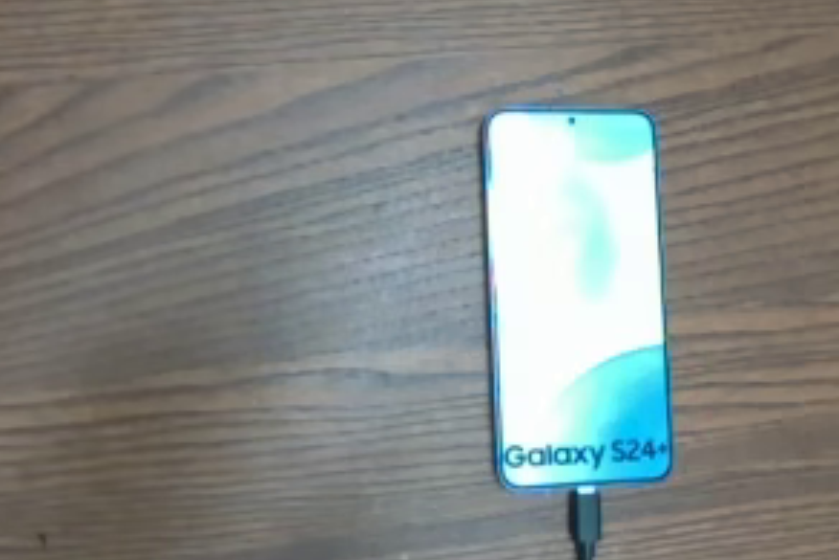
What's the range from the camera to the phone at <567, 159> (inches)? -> 15.7 inches
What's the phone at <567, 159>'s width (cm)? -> 7.5 centimetres
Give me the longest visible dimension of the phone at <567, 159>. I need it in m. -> 0.158 metres
